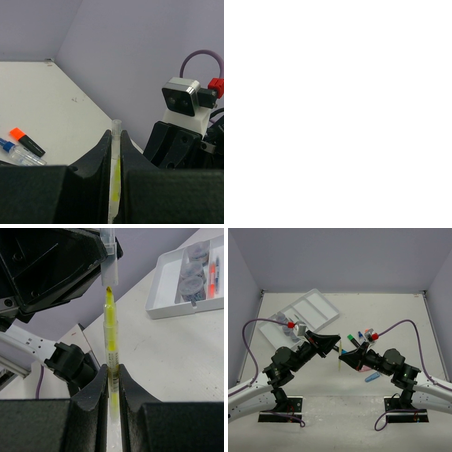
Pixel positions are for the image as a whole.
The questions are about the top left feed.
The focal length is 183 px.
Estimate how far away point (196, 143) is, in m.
0.201
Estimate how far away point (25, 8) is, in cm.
64.1
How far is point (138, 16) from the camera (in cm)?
72.4
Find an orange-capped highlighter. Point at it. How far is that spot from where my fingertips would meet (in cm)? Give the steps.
Where the fingertips would meet: pixel (115, 143), depth ≈ 14.8 cm
Orange-capped highlighter: pixel (26, 141), depth ≈ 48.0 cm
Forward = object depth - fingertip depth = 48.0 - 14.8 = 33.2 cm
Right of the fingertips ≈ -25.3 cm
Down from the fingertips ≈ 5.1 cm
Distance = √(forward² + right² + down²) = √(33.2² + (-25.3)² + 5.1²) = 42.1 cm
